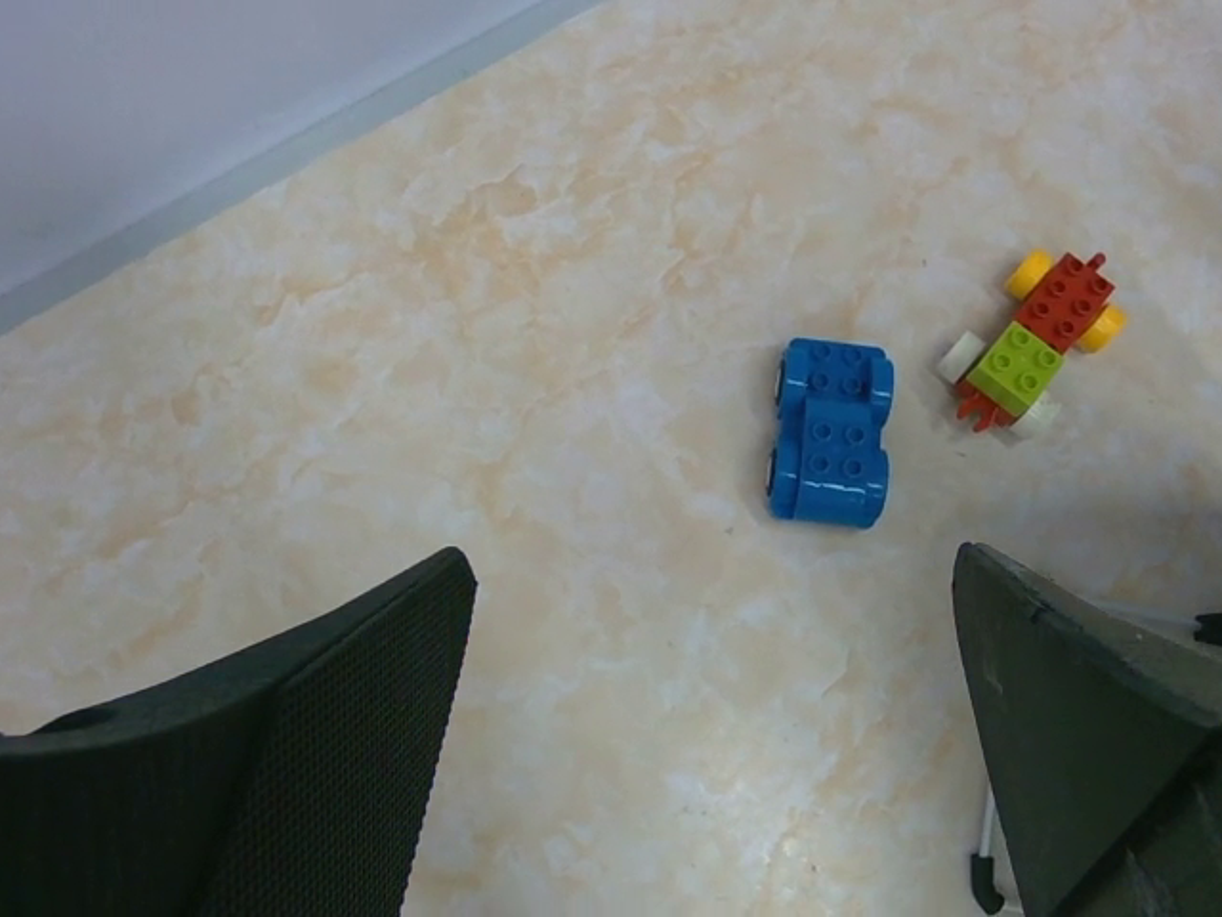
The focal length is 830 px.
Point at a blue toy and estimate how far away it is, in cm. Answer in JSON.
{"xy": [837, 377], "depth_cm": 42.3}
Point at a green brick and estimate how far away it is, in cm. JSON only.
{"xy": [1016, 367], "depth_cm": 40.0}
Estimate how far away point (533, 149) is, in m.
0.47
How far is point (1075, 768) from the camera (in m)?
0.10
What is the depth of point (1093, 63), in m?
0.50
